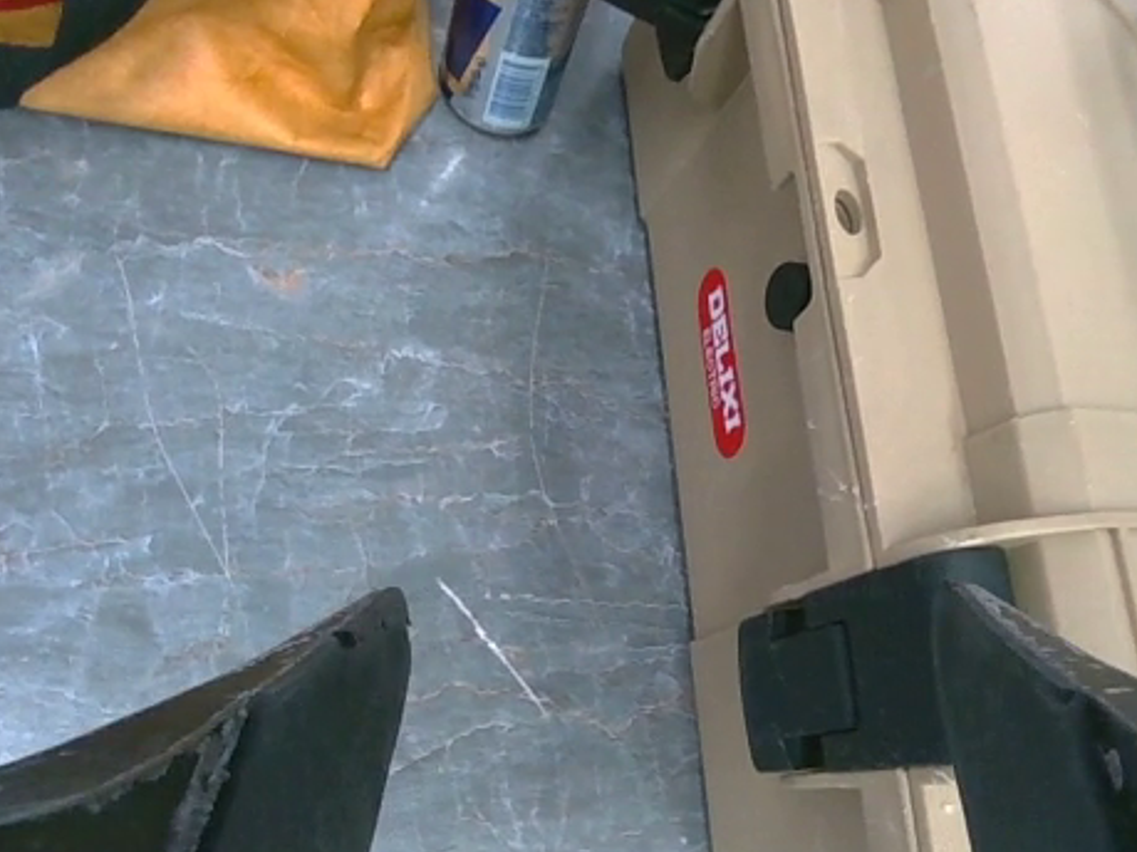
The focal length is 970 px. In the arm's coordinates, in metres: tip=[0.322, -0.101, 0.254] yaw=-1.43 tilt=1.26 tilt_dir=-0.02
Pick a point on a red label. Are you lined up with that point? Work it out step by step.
Red label: at (727, 402)
Where the gripper would land, going straight down: (380, 754)
Error right in the image ≈ 0.098 m
Error up in the image ≈ 0.123 m
Image right, in the arm's axes = (cos(yaw), sin(yaw)) = (cos(-1.43), sin(-1.43)) = (0.140, -0.990)
Image up, in the arm's axes = (-sin(yaw), cos(yaw)) = (0.990, 0.140)
Move = error right * image right + error up * image up = 0.098 * (0.140, -0.990) + 0.123 * (0.990, 0.140) = (0.135, -0.080) m
Target = tip + move = (0.322, -0.101) + (0.135, -0.080) = (0.457, -0.181) m
Distance to move = sqrt(0.135^2 + (-0.080)^2) = 0.157 m
Lined up (within 0.02 m)? 0.157 >= 0.02, so no
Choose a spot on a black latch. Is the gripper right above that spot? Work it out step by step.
Black latch: at (836, 662)
Where the gripper would land, going straight down: (380, 754)
Error right in the image ≈ 0.087 m
Error up in the image ≈ 0.013 m
Image right, in the arm's axes = (cos(yaw), sin(yaw)) = (cos(-1.43), sin(-1.43)) = (0.140, -0.990)
Image up, in the arm's axes = (-sin(yaw), cos(yaw)) = (0.990, 0.140)
Move = error right * image right + error up * image up = 0.087 * (0.140, -0.990) + 0.013 * (0.990, 0.140) = (0.025, -0.084) m
Target = tip + move = (0.322, -0.101) + (0.025, -0.084) = (0.347, -0.185) m
Distance to move = sqrt(0.025^2 + (-0.084)^2) = 0.088 m
Lined up (within 0.02 m)? 0.088 >= 0.02, so no
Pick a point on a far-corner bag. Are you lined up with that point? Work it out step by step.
Far-corner bag: at (258, 18)
Where the gripper would land, going straight down: (380, 754)
Error right in the image ≈ -0.081 m
Error up in the image ≈ 0.259 m
Image right, in the arm's axes = (cos(yaw), sin(yaw)) = (cos(-1.43), sin(-1.43)) = (0.140, -0.990)
Image up, in the arm's axes = (-sin(yaw), cos(yaw)) = (0.990, 0.140)
Move = error right * image right + error up * image up = -0.081 * (0.140, -0.990) + 0.259 * (0.990, 0.140) = (0.245, 0.116) m
Target = tip + move = (0.322, -0.101) + (0.245, 0.116) = (0.567, 0.015) m
Distance to move = sqrt(0.245^2 + 0.116^2) = 0.271 m
Lined up (within 0.02 m)? 0.271 >= 0.02, so no
